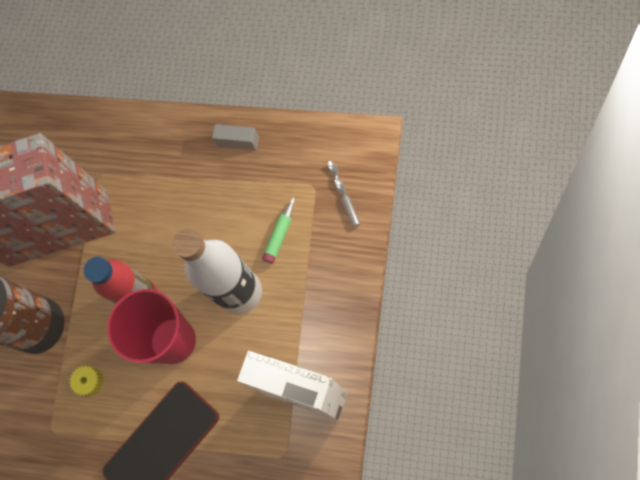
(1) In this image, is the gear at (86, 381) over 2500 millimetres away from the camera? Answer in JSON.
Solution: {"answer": false}
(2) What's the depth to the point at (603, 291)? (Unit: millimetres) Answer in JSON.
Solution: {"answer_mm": 876}
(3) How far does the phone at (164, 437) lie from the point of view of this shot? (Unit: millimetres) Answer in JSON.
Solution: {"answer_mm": 988}
